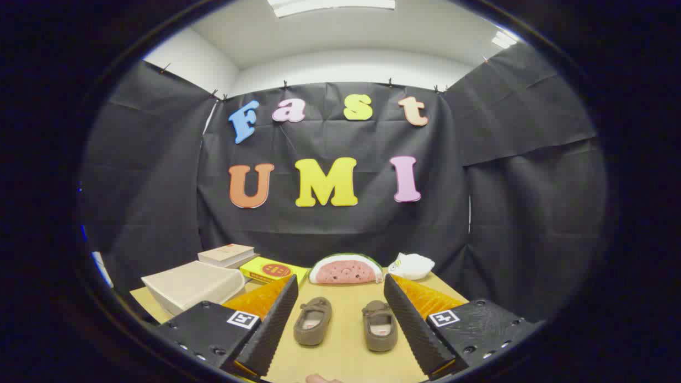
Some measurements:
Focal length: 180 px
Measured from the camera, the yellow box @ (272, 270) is 0.65 m away.
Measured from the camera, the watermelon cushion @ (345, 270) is 0.63 m away.
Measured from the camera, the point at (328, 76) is 1.15 m away.
